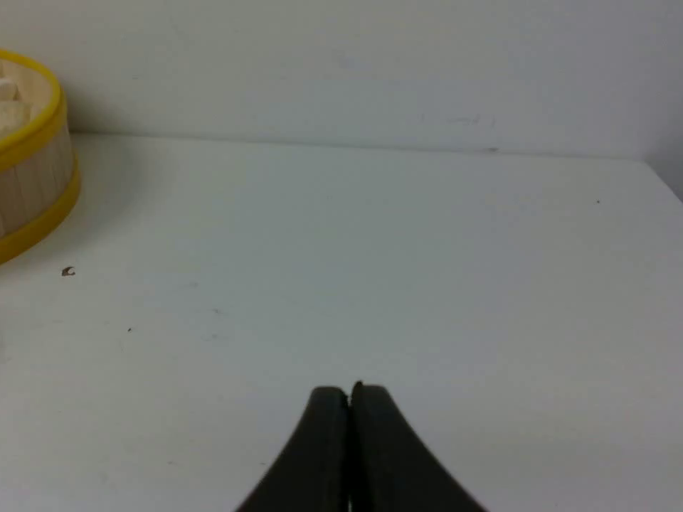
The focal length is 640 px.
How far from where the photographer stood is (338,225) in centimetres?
47.6

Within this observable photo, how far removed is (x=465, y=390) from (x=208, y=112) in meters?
0.352

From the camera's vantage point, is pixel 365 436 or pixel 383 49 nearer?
pixel 365 436

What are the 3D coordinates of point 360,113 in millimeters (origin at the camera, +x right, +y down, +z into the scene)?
(17, -126, 573)

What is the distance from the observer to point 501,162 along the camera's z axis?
22.97 inches

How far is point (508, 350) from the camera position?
0.375 metres

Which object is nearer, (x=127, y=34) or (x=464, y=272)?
(x=464, y=272)

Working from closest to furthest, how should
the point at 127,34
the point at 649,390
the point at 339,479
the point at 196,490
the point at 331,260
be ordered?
the point at 339,479
the point at 196,490
the point at 649,390
the point at 331,260
the point at 127,34

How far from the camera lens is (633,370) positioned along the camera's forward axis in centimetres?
36.8

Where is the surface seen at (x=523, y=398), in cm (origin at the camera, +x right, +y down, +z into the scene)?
(9.7, 7.6, 34.4)

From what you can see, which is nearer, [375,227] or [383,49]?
[375,227]

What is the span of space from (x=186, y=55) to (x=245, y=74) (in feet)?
0.166

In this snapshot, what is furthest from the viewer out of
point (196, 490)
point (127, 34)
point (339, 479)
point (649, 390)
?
point (127, 34)

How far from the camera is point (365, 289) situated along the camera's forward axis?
41.4cm

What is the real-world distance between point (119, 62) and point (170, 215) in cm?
16.4

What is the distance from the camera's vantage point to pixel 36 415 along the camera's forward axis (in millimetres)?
309

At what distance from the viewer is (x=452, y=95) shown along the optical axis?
1.852 feet

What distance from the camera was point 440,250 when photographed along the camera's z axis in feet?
1.504

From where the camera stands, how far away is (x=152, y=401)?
0.323 m

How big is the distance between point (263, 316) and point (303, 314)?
24mm

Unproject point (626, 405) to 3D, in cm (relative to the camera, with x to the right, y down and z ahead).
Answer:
(15.1, 7.9, 34.5)

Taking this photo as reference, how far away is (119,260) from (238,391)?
5.61 inches

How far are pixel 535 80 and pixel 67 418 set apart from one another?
1.472 feet
